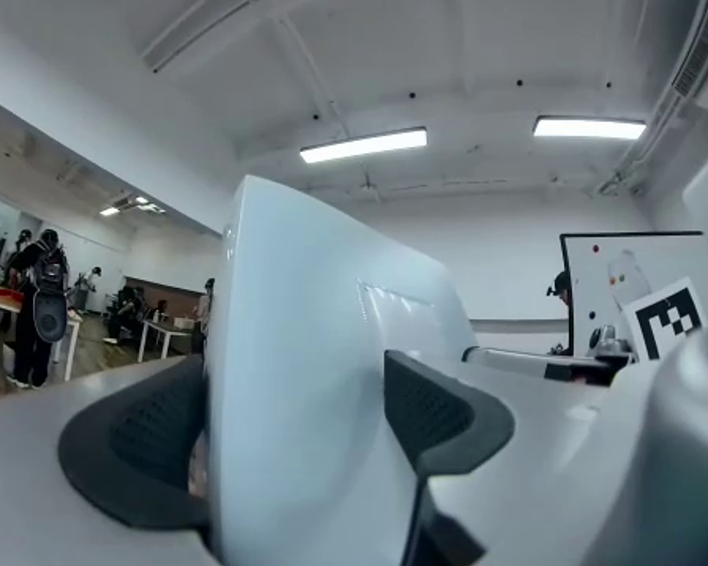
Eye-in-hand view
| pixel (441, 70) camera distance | 176.1 cm |
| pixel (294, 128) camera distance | 253.3 cm |
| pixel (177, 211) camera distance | 206.6 cm |
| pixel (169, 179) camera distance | 189.2 cm |
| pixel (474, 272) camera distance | 311.2 cm |
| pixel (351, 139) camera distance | 199.5 cm |
